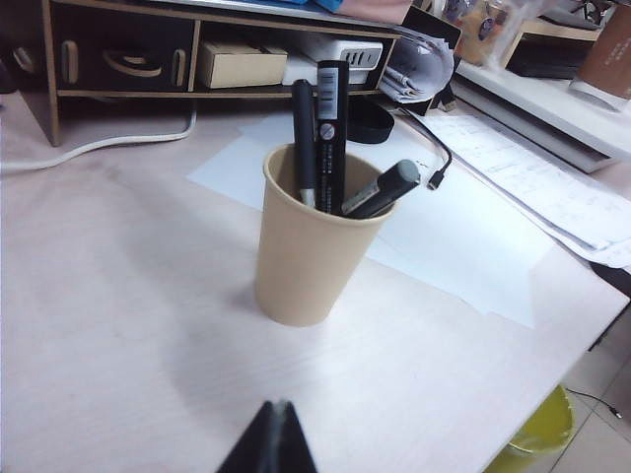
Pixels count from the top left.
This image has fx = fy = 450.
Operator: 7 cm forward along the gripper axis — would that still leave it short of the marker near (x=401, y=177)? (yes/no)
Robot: yes
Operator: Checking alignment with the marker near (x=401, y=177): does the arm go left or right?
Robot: right
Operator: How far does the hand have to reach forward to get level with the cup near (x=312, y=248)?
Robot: 12.5 cm
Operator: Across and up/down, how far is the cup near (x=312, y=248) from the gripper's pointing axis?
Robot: right by 0.2 cm / down by 3.2 cm
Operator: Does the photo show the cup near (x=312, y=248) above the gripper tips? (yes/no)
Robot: yes
